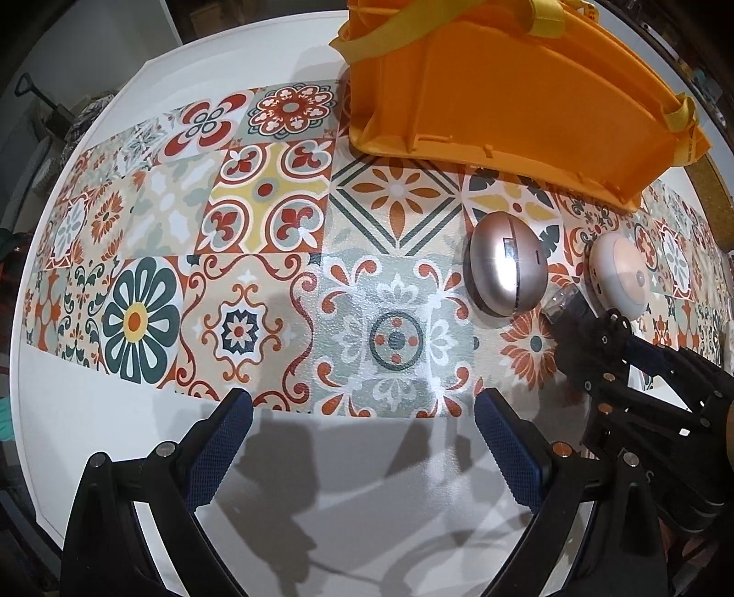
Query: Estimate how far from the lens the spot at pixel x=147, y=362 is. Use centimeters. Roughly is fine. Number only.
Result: 15
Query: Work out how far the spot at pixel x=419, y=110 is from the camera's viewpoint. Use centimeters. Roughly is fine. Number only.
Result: 13
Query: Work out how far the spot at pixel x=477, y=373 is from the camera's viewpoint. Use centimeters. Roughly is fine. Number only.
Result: 15
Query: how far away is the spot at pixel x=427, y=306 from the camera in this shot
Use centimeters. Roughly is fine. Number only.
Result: 16
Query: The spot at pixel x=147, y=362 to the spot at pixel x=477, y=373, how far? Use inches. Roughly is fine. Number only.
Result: 8
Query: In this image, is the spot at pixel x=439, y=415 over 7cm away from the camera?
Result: yes
